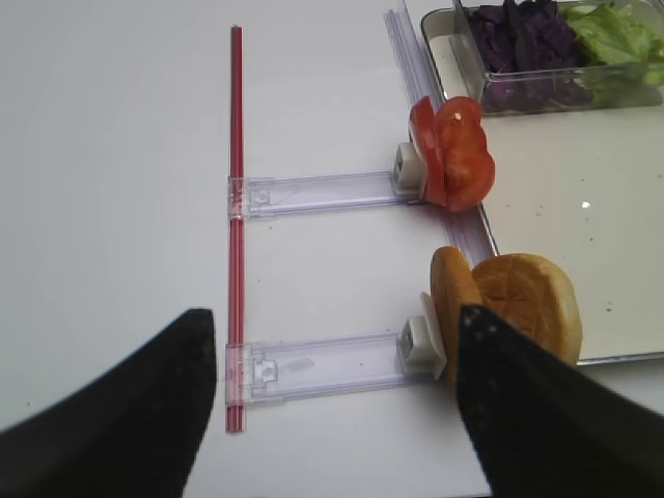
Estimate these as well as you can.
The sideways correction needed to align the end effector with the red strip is 2.7 inches to the left.
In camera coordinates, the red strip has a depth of 14.6 inches.
